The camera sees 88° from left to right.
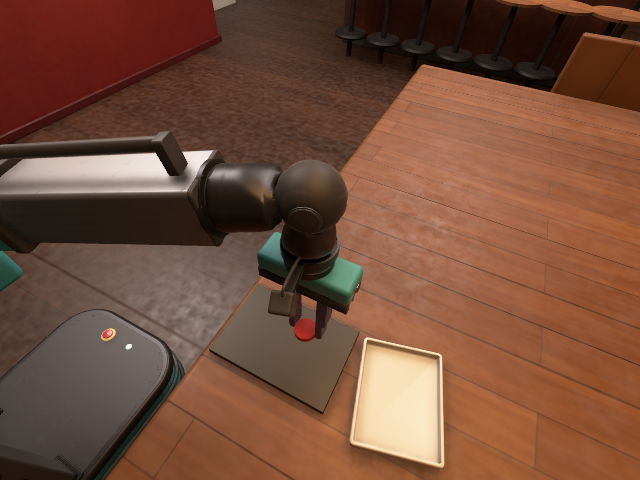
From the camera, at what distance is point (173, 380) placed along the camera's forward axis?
1.176m

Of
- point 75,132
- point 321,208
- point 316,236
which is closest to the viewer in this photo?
point 321,208

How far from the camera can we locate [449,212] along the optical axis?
99.0 centimetres

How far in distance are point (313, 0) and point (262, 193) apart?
600.4cm

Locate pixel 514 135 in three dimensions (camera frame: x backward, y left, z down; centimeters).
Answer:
(-129.3, -75.7, -40.7)

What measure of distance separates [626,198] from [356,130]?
189.8cm

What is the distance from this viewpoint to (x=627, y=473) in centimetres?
57.3

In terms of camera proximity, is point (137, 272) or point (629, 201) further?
point (137, 272)

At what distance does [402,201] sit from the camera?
3.326 feet

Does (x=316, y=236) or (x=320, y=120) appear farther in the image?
(x=320, y=120)

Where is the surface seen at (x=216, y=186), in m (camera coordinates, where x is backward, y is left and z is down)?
(-0.316, 0.098, -0.051)

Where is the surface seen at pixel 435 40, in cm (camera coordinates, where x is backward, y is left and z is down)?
(-346.2, -120.4, -207.9)

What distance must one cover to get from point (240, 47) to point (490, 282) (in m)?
3.912

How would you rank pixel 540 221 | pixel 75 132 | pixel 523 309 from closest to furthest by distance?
pixel 523 309 < pixel 540 221 < pixel 75 132

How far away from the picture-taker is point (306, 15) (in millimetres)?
4589

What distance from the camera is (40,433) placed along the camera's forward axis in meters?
0.980

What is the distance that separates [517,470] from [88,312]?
1.385 metres

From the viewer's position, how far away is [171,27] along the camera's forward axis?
320.0 cm

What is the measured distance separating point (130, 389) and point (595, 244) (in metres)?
1.463

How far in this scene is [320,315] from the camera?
469mm

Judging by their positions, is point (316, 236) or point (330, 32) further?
point (330, 32)

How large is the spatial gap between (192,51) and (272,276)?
389.6 centimetres

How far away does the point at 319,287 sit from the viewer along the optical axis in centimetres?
39.7
